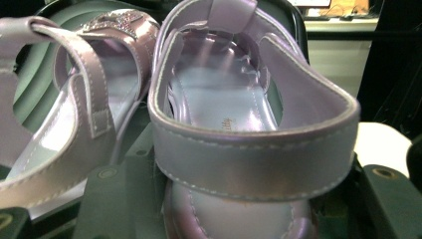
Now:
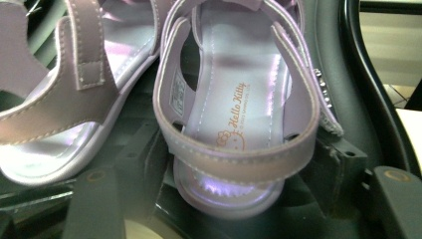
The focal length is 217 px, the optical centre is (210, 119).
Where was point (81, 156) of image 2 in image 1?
hidden
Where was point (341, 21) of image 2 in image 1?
hidden
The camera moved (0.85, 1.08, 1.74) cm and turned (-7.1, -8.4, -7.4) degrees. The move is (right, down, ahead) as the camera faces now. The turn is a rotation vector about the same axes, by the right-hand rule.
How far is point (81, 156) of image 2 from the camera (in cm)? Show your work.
In image 1: hidden, so can't triangulate
Estimated depth ≈ 9.2 cm
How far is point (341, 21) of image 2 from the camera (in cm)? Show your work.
In image 1: hidden, so can't triangulate
Estimated depth ≈ 14.9 cm
